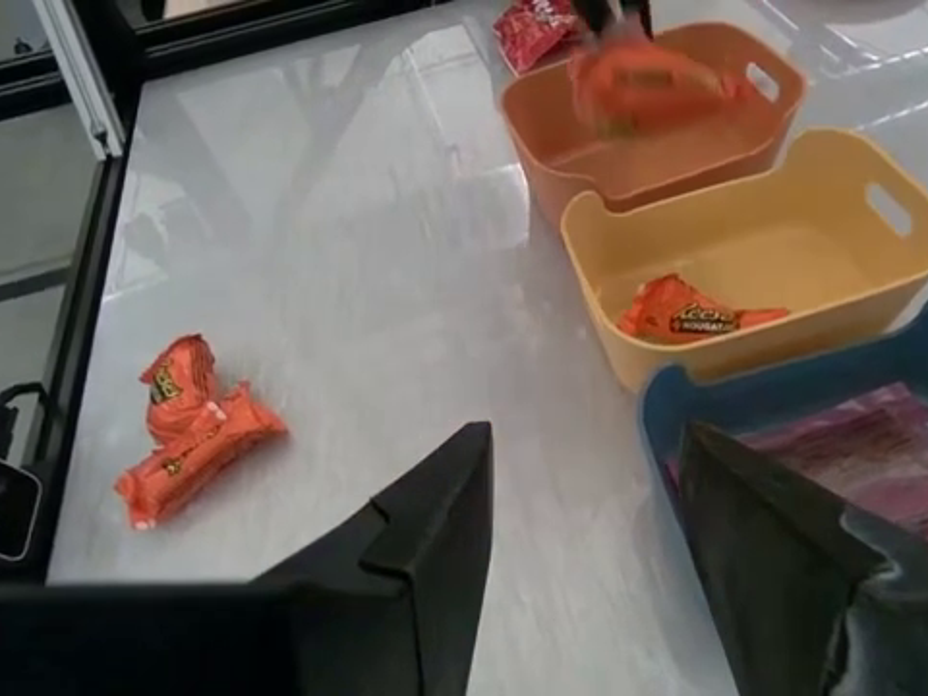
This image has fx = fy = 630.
side-to-side offset of the orange tray seen at (637, 171) from fingertips
right by 5.0 cm
Project the fingertip-to-orange tray seen at (637, 171) vector onto the approach axis: how long is it?
30.5 cm
Estimate the vertical offset, in the end effector's frame, from the end-effector axis to the orange tray seen at (637, 171).
up by 2.1 cm
